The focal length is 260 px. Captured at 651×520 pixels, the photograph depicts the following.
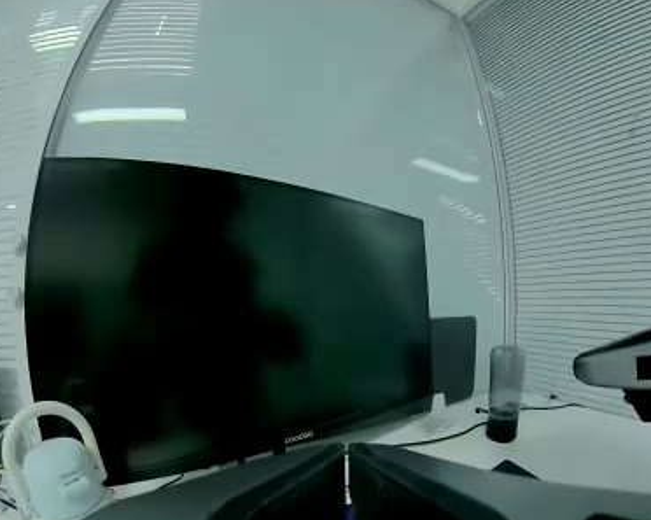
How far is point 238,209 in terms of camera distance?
0.335 metres

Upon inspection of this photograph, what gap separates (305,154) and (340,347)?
0.439 meters

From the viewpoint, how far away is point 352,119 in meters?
0.667

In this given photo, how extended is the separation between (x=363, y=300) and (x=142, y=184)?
0.338 meters

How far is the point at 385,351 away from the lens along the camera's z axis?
0.418m

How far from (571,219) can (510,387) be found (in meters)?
0.583

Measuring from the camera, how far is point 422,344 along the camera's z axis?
47.3 centimetres

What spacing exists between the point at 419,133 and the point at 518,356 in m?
0.662

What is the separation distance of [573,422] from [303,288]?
2.284 feet

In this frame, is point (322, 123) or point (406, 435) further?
point (322, 123)

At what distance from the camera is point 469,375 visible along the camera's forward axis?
2.018ft

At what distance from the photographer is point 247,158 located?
1.812 feet

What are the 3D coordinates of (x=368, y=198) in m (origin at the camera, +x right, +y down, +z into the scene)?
(0.102, -0.151, 0.644)

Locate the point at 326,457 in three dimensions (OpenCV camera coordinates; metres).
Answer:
(-0.001, 0.074, 0.082)

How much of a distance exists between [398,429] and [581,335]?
61.1cm

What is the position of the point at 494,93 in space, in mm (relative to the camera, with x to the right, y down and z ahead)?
(664, -718, 912)

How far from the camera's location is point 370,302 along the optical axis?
16.57 inches

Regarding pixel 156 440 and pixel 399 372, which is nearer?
pixel 156 440

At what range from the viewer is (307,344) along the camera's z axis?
1.134 feet

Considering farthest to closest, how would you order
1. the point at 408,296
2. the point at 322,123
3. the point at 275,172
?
the point at 322,123, the point at 275,172, the point at 408,296

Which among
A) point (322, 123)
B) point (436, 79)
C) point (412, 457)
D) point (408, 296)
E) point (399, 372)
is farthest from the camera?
point (436, 79)

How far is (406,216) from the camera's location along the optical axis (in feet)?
1.693
